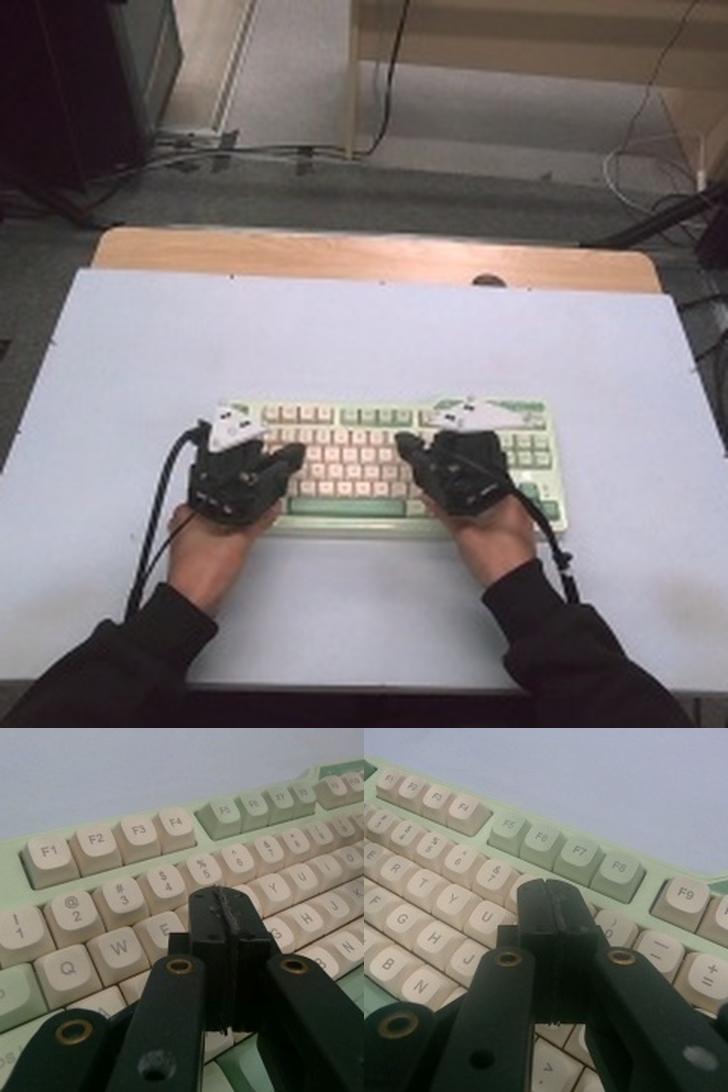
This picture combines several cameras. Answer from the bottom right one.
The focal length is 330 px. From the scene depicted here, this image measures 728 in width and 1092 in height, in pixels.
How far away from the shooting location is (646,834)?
0.205 metres

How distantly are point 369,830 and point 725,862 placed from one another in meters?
0.196

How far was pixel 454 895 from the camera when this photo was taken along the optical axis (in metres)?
0.146

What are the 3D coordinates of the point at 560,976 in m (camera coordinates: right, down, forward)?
(0.003, 0.015, 0.078)

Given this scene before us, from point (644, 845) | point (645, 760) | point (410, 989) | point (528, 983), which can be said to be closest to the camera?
point (528, 983)

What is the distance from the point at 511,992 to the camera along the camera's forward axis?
6.1 centimetres

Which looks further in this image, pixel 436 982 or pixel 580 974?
pixel 436 982

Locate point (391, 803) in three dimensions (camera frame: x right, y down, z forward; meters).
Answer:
(-0.091, -0.063, 0.187)

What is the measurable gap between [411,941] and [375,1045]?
9.4 cm

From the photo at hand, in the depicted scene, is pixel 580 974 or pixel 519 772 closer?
pixel 580 974

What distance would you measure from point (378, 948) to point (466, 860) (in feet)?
0.180

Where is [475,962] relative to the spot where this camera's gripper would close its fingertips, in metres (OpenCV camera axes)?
(-0.028, 0.014, 0.017)

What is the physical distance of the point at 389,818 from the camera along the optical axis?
0.559ft

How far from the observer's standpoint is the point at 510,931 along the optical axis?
9.0 centimetres

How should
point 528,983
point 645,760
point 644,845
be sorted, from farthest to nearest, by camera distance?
point 645,760
point 644,845
point 528,983

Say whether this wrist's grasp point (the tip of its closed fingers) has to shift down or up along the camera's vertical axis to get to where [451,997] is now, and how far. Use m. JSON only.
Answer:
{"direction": "down", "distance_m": 0.027}

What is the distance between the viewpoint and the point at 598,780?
23.5 cm

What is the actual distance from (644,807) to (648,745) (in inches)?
2.75

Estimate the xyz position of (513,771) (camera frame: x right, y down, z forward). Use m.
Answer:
(-0.025, -0.104, 0.246)

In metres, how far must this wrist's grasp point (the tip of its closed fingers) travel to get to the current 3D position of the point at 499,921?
0.031

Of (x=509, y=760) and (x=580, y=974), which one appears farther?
(x=509, y=760)

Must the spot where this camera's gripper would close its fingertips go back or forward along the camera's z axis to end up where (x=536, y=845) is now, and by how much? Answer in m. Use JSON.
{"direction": "forward", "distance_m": 0.039}

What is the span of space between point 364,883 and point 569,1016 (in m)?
0.125

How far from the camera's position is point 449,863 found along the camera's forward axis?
0.152 m

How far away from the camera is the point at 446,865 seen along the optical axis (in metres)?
0.152

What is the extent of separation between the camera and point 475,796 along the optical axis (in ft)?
0.556

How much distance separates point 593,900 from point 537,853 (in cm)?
3.4
